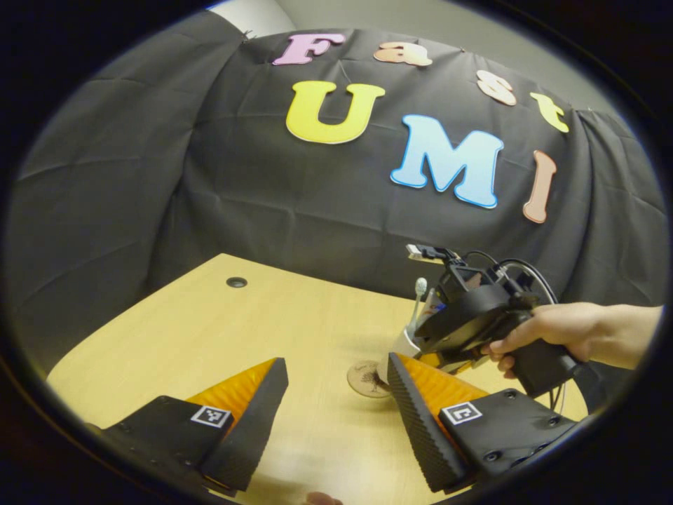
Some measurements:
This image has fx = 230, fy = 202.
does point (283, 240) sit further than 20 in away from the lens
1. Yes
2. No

1

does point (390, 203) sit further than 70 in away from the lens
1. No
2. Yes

1

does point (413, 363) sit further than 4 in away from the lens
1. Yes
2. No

1

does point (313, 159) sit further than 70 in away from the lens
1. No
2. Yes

1

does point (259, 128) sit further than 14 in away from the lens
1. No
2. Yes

2

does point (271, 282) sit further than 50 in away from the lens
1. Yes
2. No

2

